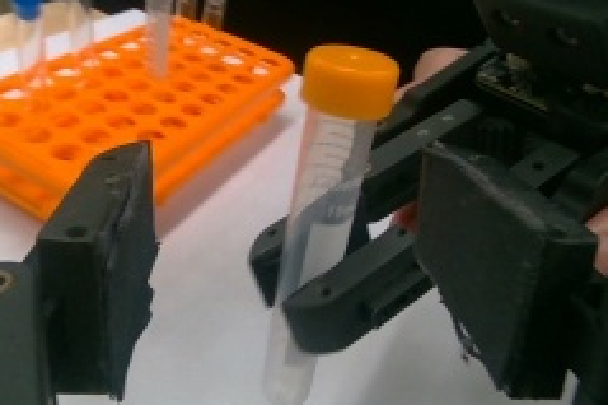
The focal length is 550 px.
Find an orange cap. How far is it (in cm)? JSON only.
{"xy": [349, 75], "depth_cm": 11.9}
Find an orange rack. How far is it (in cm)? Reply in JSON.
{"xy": [26, 126], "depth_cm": 30.6}
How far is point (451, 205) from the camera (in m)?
0.088
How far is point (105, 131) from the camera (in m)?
0.316
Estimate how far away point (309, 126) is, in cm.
13.0
